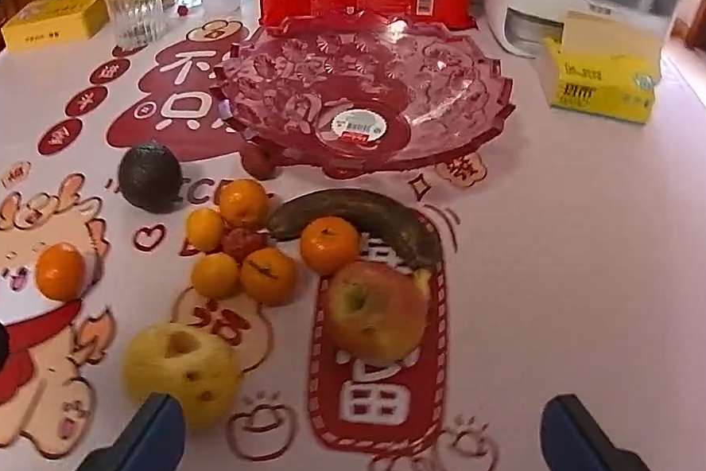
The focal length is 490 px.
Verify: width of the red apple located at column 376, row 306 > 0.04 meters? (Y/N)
Y.

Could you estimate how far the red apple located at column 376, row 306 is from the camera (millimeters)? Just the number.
292

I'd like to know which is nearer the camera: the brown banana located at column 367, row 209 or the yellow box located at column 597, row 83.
brown banana

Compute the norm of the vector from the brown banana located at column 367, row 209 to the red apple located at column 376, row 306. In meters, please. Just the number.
0.104

